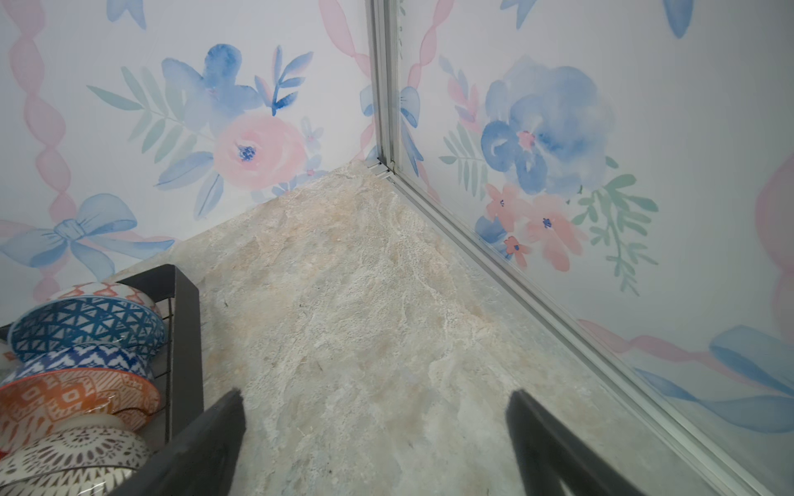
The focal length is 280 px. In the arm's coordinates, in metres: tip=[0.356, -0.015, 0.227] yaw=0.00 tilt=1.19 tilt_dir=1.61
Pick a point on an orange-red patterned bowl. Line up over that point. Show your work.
Orange-red patterned bowl: at (81, 389)
Spot straight below the gripper: (395, 472)
Gap right in the picture ≈ -0.269 m
Gap up in the picture ≈ 0.051 m
Picture right, in the arm's axes = (cos(yaw), sin(yaw)) = (cos(0.00), sin(0.00)) = (1.000, 0.000)
Picture up, in the arm's axes = (-sin(yaw), cos(yaw)) = (0.000, 1.000)
Move = gap right * picture right + gap up * picture up = -0.269 * (1.000, 0.000) + 0.051 * (0.000, 1.000) = (-0.269, 0.051) m
New position = tip + move = (0.356, -0.015) + (-0.269, 0.051) = (0.087, 0.036) m
Length of the move = sqrt((-0.269)^2 + 0.051^2) = 0.274 m
Lined up before the move (within 0.02 m)? 0.274 >= 0.02, so no
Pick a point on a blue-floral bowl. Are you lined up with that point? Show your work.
Blue-floral bowl: at (67, 323)
Spot straight below the gripper: (395, 472)
Gap right in the picture ≈ -0.300 m
Gap up in the picture ≈ 0.101 m
Picture right, in the arm's axes = (cos(yaw), sin(yaw)) = (cos(0.00), sin(0.00)) = (1.000, 0.000)
Picture up, in the arm's axes = (-sin(yaw), cos(yaw)) = (0.000, 1.000)
Move = gap right * picture right + gap up * picture up = -0.300 * (1.000, 0.000) + 0.101 * (0.000, 1.000) = (-0.300, 0.101) m
New position = tip + move = (0.356, -0.015) + (-0.300, 0.101) = (0.056, 0.086) m
Length of the move = sqrt((-0.300)^2 + 0.101^2) = 0.317 m
Lined up (within 0.02 m)? 0.317 >= 0.02, so no
